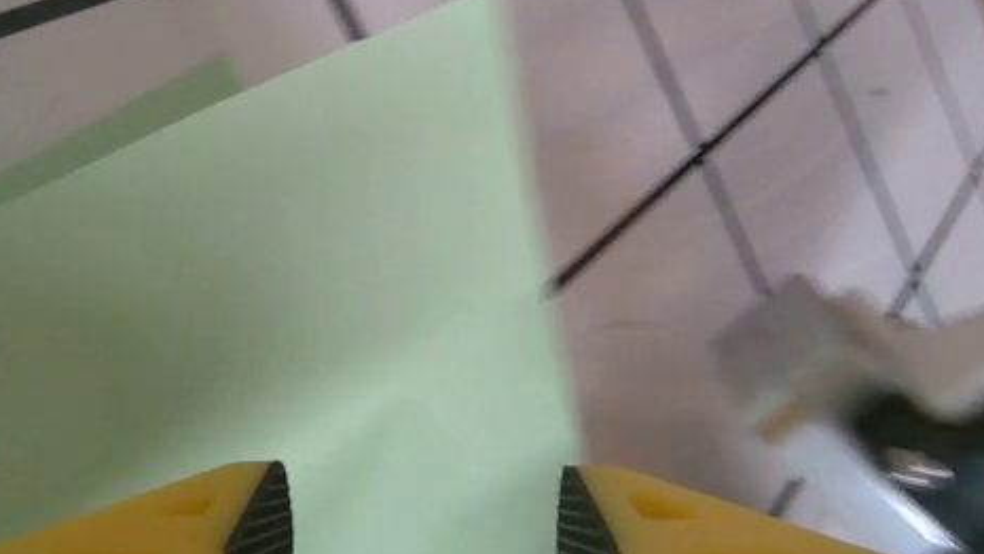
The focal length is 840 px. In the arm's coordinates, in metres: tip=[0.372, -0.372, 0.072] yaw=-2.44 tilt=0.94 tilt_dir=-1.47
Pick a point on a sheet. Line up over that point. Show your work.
Sheet: at (269, 299)
Going straight down, the gripper lands at: (191, 475)
Gap right in the image ≈ 0.012 m
Gap up in the image ≈ 0.032 m
Image right, in the arm's axes = (cos(yaw), sin(yaw)) = (cos(-2.44), sin(-2.44)) = (-0.764, -0.645)
Image up, in the arm's axes = (-sin(yaw), cos(yaw)) = (0.645, -0.764)
Move = gap right · image right + gap up · image up = 0.012 · (-0.764, -0.645) + 0.032 · (0.645, -0.764) = (0.011, -0.032) m
Goal = tip + move = (0.372, -0.372) + (0.011, -0.032) = (0.383, -0.404) m
Length of the move = √(0.011² + (-0.032)²) = 0.034 m
Lined up already (within 0.02 m)? 0.034 ≥ 0.02, so no
